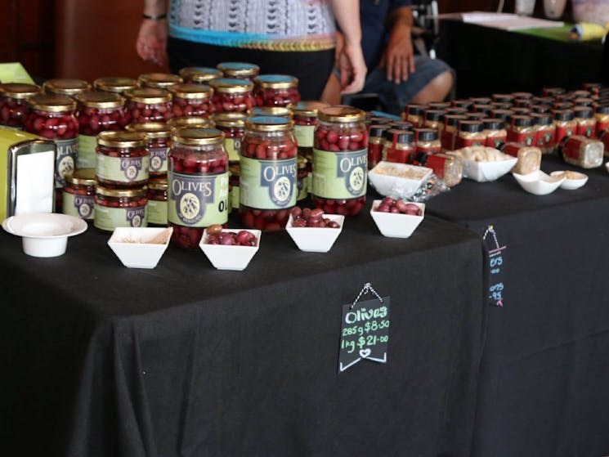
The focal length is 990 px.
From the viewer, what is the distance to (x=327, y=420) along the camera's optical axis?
1438mm

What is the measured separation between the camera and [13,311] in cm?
133

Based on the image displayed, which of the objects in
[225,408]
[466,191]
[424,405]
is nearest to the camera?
[225,408]

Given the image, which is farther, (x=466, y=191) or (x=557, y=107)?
(x=557, y=107)

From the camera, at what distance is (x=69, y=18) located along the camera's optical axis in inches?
152

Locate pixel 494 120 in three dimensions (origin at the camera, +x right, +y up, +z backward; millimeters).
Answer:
(394, 224, -2061)

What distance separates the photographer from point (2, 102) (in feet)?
5.41

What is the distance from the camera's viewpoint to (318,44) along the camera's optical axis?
2.35 meters

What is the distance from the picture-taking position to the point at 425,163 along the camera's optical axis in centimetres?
187

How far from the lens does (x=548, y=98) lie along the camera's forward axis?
7.77ft

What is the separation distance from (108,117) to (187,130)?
212 mm

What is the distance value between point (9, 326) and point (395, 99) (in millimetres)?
2755

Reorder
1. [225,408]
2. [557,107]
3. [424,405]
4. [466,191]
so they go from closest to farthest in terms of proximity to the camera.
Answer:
[225,408] → [424,405] → [466,191] → [557,107]

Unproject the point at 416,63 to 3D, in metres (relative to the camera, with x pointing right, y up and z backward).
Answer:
(0.45, 0.66, -3.95)

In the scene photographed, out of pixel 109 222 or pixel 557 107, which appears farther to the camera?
pixel 557 107

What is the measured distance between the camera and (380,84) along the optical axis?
3.92 m

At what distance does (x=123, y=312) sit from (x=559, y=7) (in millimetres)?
3661

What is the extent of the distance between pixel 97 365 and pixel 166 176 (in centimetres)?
45

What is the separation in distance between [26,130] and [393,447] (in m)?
0.76

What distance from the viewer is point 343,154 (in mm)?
1577

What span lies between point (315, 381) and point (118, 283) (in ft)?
1.03

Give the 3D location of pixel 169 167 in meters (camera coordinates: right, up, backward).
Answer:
(-0.20, 0.09, -1.44)

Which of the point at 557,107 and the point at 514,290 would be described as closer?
the point at 514,290
